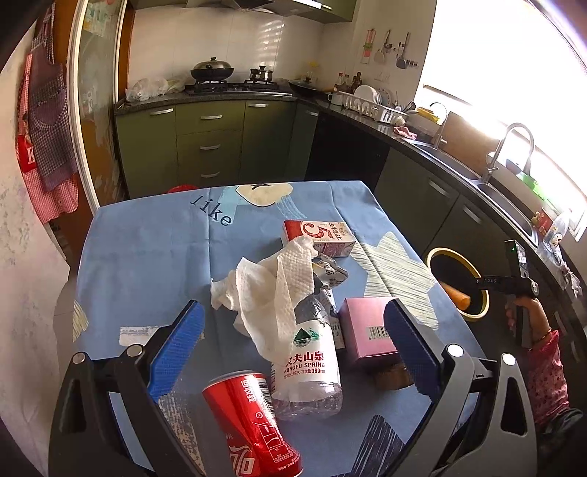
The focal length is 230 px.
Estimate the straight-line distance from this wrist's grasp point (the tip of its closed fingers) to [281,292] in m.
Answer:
0.097

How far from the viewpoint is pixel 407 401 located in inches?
8.07

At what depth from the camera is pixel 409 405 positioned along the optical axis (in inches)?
7.92

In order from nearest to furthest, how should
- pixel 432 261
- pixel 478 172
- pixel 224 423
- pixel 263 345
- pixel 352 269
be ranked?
pixel 224 423, pixel 263 345, pixel 352 269, pixel 432 261, pixel 478 172

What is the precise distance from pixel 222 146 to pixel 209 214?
1.252m

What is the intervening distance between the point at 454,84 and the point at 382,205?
1.045 metres

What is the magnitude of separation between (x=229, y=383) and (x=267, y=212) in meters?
0.317

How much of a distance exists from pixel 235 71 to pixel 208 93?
21.89 inches

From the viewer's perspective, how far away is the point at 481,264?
0.647 metres

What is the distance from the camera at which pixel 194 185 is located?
4.970ft

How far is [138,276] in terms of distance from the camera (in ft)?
0.906

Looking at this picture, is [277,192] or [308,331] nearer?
[308,331]

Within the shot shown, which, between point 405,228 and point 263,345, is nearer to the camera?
point 263,345

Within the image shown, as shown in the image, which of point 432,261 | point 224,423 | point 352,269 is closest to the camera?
point 224,423

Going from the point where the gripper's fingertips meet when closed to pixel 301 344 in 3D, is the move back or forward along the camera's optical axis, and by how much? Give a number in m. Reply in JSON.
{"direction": "forward", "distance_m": 0.064}

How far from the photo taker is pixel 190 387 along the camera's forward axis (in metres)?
0.192

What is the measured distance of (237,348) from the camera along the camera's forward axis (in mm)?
239

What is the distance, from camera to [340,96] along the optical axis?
1364 mm

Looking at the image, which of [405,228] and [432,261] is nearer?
[432,261]

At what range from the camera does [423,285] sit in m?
0.360

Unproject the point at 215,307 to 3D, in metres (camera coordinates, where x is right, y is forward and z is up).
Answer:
(-0.093, 0.261, -0.080)

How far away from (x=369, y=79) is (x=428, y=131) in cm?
69.0

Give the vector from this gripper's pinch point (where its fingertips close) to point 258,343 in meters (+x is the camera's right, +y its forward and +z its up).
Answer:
(-0.032, 0.073, -0.063)

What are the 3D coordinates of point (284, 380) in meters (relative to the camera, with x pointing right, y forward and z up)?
(-0.006, 0.171, -0.121)

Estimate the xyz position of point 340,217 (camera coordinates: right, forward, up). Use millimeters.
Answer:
(103, 461, 51)

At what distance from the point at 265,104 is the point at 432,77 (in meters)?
1.205

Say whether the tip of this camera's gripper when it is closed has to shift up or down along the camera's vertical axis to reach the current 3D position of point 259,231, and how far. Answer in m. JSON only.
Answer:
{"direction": "up", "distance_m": 0.054}
